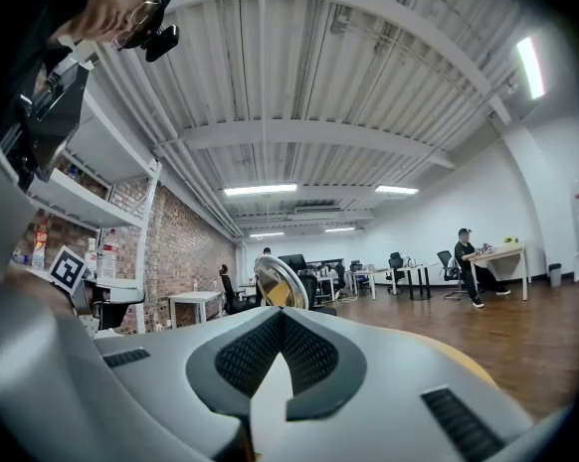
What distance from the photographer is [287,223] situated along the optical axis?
4.678m

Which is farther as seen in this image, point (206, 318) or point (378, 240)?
point (378, 240)

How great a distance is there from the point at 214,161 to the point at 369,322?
3.700m

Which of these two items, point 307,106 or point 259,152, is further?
point 259,152

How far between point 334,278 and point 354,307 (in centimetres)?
132.1

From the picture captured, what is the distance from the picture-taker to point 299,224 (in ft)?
16.100

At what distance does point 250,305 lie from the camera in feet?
7.580

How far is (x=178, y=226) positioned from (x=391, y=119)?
371.6 centimetres

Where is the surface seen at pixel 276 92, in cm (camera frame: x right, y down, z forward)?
(-14.2, -157.3, 135.5)

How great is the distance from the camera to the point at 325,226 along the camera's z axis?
507.6 centimetres

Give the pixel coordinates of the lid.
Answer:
(279, 278)

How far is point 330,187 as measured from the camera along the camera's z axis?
11.074 ft

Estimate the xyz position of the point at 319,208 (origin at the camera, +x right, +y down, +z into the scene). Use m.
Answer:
(0.845, -0.639, 4.123)

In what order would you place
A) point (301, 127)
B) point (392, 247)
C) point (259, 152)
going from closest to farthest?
point (301, 127) < point (259, 152) < point (392, 247)

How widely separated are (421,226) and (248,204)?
4608mm

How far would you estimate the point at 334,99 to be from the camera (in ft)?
4.827

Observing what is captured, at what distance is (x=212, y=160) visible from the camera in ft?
7.306

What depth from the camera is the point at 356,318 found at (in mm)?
2294
